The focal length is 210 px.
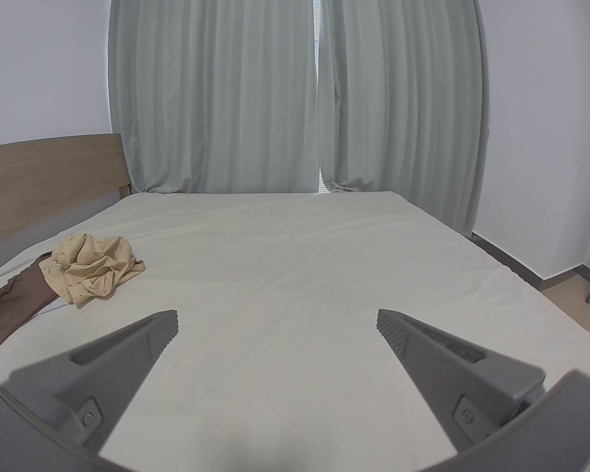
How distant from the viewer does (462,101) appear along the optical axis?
1152mm

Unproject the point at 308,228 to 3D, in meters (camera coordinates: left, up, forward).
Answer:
(-0.055, 0.032, 0.905)

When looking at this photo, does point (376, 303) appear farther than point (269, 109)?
No

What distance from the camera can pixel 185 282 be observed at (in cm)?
55.3

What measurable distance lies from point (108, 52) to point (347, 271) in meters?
2.044

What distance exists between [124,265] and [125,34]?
65.04 inches

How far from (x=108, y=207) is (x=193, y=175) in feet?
2.033

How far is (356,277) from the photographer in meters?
0.597

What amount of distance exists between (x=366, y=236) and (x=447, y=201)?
116.2 cm

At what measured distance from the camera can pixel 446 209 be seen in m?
1.517

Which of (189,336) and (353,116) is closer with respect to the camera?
(189,336)

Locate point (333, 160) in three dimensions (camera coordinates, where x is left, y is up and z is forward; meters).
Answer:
(-0.267, 0.499, 1.381)

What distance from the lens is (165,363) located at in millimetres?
335

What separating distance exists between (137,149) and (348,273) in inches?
63.85

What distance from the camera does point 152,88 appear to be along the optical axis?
3.518ft

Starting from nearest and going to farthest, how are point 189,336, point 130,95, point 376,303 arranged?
point 189,336 → point 376,303 → point 130,95

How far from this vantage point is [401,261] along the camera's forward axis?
0.667 meters

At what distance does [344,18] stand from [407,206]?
1.232 metres

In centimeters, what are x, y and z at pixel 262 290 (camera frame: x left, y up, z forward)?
(8.2, -14.0, 54.7)

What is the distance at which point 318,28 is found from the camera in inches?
38.77

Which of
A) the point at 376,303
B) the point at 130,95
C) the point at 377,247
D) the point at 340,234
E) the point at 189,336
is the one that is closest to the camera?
the point at 189,336

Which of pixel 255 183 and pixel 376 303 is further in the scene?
pixel 255 183

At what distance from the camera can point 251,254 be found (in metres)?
0.707
